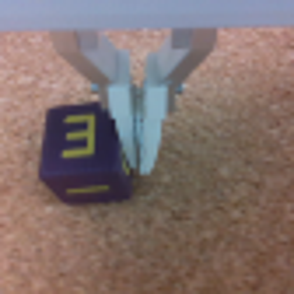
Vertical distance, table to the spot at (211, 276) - 0 inches.
